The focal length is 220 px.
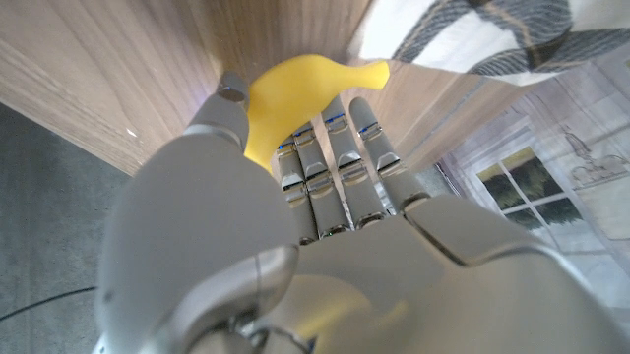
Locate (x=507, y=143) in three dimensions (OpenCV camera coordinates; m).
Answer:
(0.528, -0.097, 0.586)

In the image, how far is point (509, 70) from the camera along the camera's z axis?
268mm

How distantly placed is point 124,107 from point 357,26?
0.168m

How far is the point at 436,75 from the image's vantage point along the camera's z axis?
0.880 feet

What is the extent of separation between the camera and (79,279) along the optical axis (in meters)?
0.695

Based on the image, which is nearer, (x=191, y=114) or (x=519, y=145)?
(x=191, y=114)

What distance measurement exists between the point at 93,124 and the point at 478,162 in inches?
33.52

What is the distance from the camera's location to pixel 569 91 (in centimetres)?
44.5

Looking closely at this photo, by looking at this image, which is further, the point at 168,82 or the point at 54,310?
the point at 54,310

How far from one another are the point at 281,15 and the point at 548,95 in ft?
2.111

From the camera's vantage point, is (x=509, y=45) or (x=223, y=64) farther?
(x=509, y=45)

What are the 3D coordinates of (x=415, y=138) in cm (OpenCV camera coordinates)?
(22.4, -8.6, 46.3)

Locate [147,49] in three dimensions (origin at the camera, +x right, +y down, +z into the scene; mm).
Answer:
(-88, -66, 118)

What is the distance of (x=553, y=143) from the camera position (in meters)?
0.494

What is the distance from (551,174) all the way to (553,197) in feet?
0.175

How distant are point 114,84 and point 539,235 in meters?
0.878

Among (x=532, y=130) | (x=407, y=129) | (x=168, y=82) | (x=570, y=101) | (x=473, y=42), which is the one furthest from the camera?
(x=532, y=130)

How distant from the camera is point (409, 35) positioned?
183mm

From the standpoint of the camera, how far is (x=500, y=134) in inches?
23.36

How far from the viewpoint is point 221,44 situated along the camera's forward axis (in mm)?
131

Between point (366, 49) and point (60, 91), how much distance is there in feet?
0.648

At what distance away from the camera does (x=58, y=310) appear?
669 mm

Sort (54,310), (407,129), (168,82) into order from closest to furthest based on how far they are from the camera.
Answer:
(168,82) < (407,129) < (54,310)
